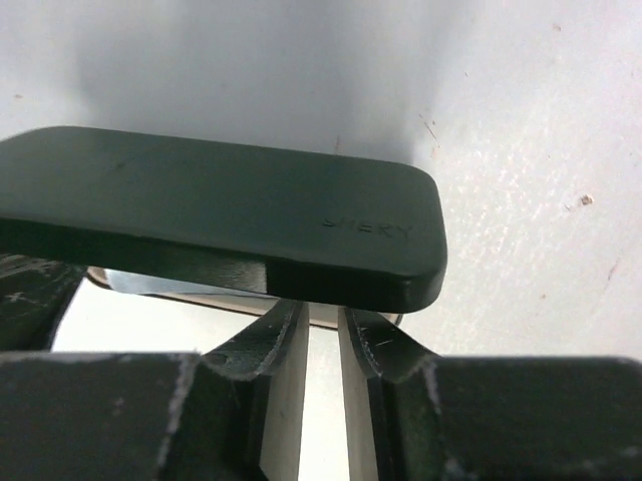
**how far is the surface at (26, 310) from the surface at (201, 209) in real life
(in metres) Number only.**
0.066

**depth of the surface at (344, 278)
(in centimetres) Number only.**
10.1

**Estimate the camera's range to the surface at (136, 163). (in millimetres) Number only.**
139

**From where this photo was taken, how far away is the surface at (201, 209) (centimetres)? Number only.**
11.6

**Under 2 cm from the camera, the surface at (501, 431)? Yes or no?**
No

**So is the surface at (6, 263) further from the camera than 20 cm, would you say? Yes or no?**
No

